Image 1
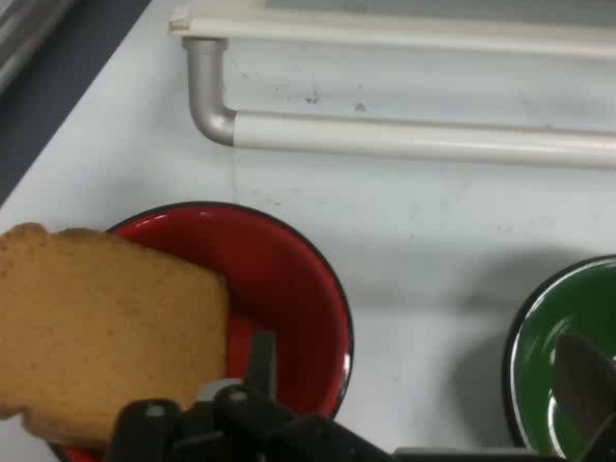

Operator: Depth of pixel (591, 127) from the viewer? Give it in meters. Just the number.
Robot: 0.474
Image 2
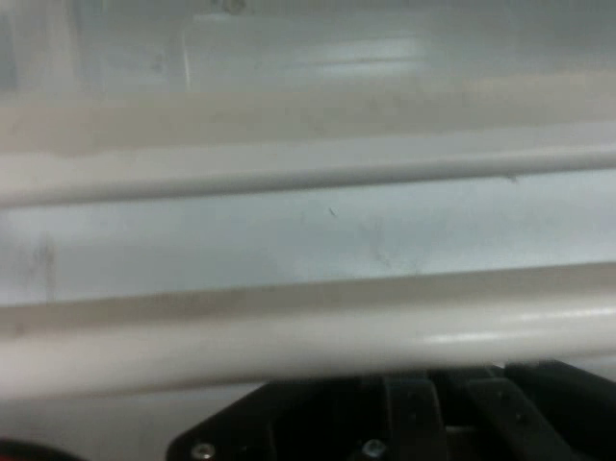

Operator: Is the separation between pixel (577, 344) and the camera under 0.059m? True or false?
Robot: False.
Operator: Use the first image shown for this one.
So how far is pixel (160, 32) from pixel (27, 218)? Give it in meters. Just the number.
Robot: 0.182
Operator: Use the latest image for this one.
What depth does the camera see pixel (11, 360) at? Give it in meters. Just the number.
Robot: 0.138
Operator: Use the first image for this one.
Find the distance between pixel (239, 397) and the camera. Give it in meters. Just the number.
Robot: 0.128
